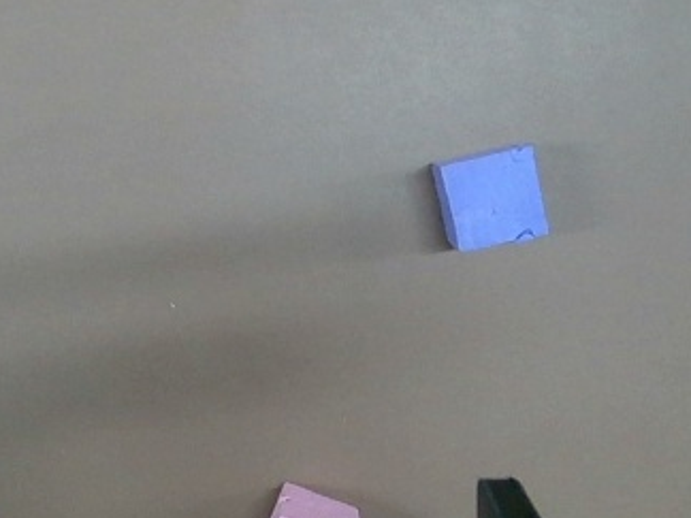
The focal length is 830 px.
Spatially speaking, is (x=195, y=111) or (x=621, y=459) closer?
(x=195, y=111)

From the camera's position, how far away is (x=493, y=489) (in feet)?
0.477

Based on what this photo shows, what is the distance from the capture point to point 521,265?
0.612 m

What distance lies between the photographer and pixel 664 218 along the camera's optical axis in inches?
23.97

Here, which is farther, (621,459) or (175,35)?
(621,459)

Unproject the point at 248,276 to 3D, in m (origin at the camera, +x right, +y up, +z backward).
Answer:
(-0.072, -0.012, -0.610)

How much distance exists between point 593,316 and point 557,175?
107mm

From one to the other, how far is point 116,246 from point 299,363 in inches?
6.36

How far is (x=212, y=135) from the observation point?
595 millimetres

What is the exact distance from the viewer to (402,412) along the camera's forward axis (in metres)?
0.627

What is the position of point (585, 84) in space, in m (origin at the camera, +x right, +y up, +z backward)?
(0.171, 0.126, -0.594)

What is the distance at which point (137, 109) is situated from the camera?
591 mm

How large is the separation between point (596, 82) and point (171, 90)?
0.306m

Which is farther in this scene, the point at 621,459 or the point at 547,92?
the point at 621,459

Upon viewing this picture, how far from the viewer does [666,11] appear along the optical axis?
58.7 cm

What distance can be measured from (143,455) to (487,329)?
274 millimetres

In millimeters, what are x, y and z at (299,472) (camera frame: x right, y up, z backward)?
(-35, -159, -632)

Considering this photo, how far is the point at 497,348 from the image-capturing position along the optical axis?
62.1 centimetres

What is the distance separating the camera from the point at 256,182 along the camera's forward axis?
0.600m

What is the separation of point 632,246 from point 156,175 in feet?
1.147

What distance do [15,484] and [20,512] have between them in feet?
0.072
